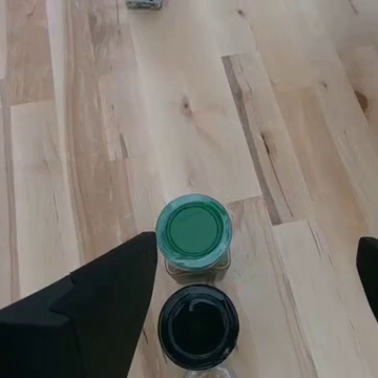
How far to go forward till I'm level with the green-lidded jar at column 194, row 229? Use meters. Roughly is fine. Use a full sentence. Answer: The gripper's remaining advance to be level with the green-lidded jar at column 194, row 229 is 0.08 m.
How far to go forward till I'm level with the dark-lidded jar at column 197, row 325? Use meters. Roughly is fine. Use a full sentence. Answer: The gripper's remaining advance to be level with the dark-lidded jar at column 197, row 325 is 0.05 m.
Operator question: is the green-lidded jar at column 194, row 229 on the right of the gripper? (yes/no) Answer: no
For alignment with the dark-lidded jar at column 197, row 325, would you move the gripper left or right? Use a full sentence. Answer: In the photo, the dark-lidded jar at column 197, row 325 is found to the left of the gripper.
